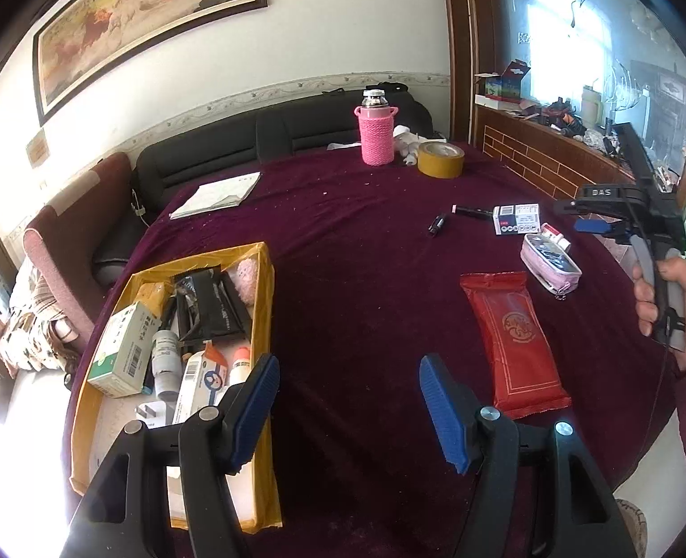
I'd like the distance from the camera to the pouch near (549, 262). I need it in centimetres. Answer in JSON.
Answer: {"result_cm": 27.4}
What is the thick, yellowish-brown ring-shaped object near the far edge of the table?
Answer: It is a roll of tape.
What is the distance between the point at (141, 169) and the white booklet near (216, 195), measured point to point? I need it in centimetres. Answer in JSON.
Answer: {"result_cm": 121.4}
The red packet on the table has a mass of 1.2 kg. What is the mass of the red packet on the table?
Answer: 1.2 kg
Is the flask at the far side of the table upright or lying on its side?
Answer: The flask is standing upright.
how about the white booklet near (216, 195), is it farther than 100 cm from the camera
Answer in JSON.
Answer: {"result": false}
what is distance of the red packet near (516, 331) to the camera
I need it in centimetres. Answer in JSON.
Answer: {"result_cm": 22.5}
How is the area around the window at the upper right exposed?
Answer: The window area is very bright and overexposed.
